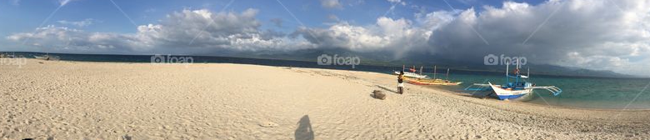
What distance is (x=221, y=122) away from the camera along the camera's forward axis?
12568 millimetres

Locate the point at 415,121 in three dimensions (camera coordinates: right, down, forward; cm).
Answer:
(396, 224, 1436)

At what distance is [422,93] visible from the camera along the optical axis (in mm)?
29200

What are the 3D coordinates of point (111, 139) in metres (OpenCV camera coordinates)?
(-6.40, 2.08, 9.76)

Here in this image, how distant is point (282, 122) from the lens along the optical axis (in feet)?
42.6

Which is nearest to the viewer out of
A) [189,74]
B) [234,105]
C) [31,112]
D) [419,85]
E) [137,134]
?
[137,134]

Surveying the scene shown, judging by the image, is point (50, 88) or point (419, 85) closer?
point (50, 88)

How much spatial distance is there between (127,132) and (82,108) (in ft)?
15.2

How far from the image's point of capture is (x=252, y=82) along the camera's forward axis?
90.2 ft

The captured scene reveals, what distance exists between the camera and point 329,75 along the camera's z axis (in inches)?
2074

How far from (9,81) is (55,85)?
3701 mm

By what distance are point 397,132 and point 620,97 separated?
5267 cm

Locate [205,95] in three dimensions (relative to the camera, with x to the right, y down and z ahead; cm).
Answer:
(-692, 147, 1887)

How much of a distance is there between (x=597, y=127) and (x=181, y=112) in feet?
64.7

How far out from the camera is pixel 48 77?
24309mm

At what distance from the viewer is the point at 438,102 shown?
22412 millimetres

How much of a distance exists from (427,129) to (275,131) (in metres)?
5.93

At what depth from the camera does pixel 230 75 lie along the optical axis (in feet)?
110

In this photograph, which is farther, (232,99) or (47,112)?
(232,99)

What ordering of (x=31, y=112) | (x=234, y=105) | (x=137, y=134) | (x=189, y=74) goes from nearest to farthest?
(x=137, y=134), (x=31, y=112), (x=234, y=105), (x=189, y=74)

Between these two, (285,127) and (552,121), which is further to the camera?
(552,121)

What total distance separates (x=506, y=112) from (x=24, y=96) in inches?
1020

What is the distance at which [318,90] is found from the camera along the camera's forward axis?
80.9 ft
